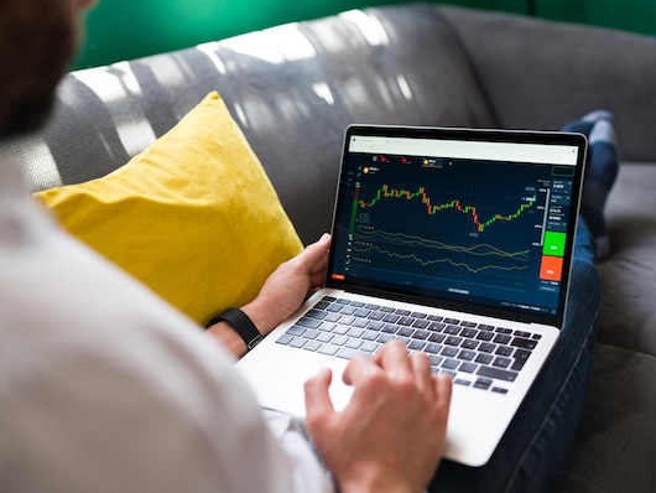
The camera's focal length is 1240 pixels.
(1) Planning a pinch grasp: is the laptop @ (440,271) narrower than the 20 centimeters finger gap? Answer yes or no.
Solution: No
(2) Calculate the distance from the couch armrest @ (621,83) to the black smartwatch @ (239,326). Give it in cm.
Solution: 109.6 centimeters
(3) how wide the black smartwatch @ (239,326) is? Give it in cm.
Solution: 2.2 centimeters
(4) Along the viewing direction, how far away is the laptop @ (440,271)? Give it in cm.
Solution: 141.1 centimeters
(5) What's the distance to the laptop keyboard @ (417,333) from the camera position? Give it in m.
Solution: 1.345 meters
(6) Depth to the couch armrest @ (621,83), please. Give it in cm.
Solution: 222.3 centimeters
